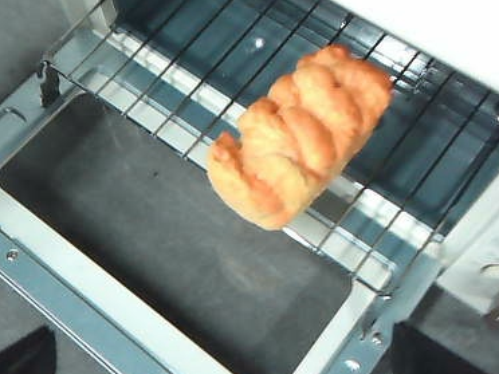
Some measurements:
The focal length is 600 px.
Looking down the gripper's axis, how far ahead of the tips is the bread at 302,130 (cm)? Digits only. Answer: 18.7
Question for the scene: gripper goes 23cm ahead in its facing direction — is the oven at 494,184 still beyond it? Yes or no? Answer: No
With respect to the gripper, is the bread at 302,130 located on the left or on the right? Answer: right
